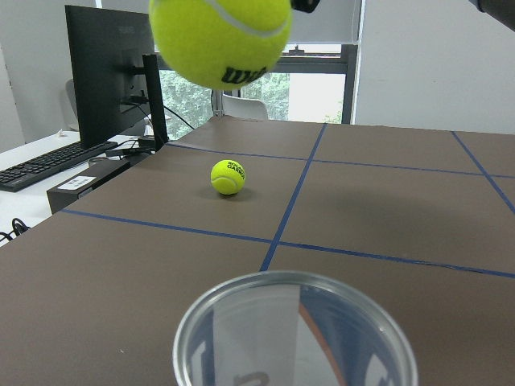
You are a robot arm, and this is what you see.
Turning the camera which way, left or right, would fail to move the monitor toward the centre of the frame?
Right.
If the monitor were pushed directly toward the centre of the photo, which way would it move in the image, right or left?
Right.
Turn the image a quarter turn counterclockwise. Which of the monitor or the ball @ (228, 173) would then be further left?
The monitor.
